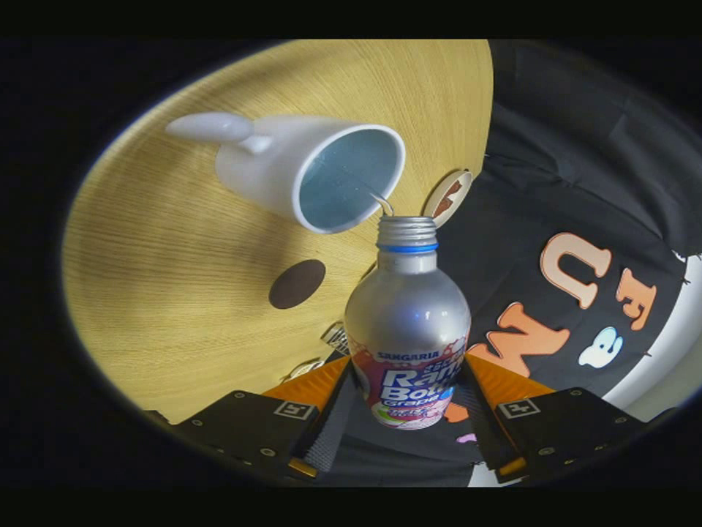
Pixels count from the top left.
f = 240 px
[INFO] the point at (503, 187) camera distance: 690 mm.
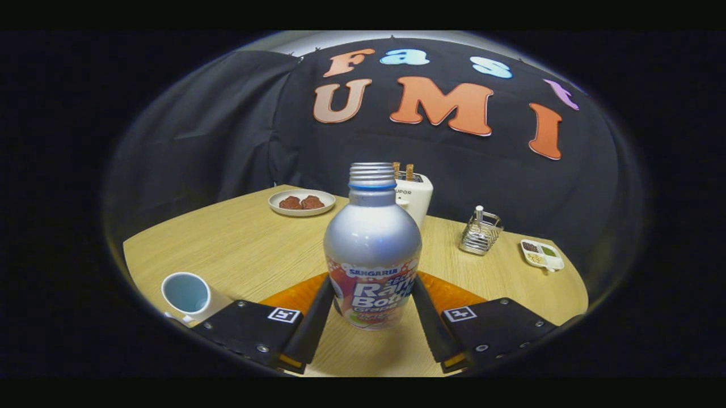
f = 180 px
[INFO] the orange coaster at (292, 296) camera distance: 101 mm.
